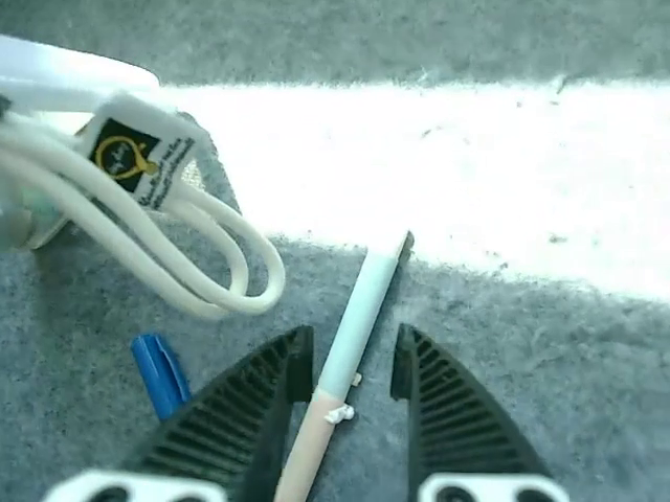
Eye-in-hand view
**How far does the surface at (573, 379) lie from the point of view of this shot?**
Looks like 15.7 cm.

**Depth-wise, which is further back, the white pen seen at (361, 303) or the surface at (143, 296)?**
The surface at (143, 296).

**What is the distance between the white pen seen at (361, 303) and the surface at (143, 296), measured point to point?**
About 11.7 cm apart.

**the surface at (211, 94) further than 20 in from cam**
no

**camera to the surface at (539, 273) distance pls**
Somewhere near 16.7 cm.

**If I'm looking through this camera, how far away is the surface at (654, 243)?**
15.5 cm, roughly.

